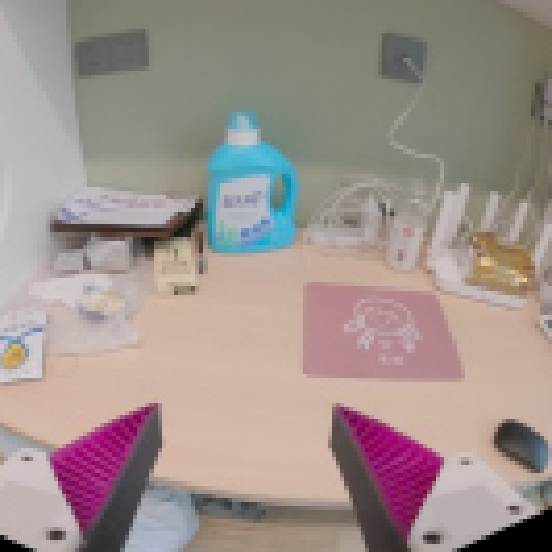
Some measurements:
Depth of the wooden desk located at [238, 404] from the viewer? Report lengths in cm. A rough figure will do. Leave out the unit. -> 46
How far into the scene is the spot at [462, 197], counting from the camera? Report lengths in cm. A rough figure will do. Leave out the unit. -> 67
Estimate the camera's range to the pink mouse mat located at [379, 329]. Report lengths in cm. A rough figure will do. Leave out the unit. -> 58
What's the camera depth reading for the spot at [238, 545]? Report lengths in cm. A rough figure will do. Leave out the unit. -> 88
As seen in the photo, which lies farther from the camera: the small black mouse located at [520, 446] or the spot at [425, 180]? -> spot at [425, 180]
How far back from the lens is the spot at [346, 68]? Report lengths in cm. A rough figure will do. Leave out the unit. -> 62
How far is the small black mouse located at [520, 446] from the spot at [105, 18]? Report lengths in cm. A rough figure will do. Leave out the unit. -> 106
I'd like the distance from the camera to the spot at [105, 18]. Report lengths in cm. A rough figure will do. Leave out the unit. -> 56
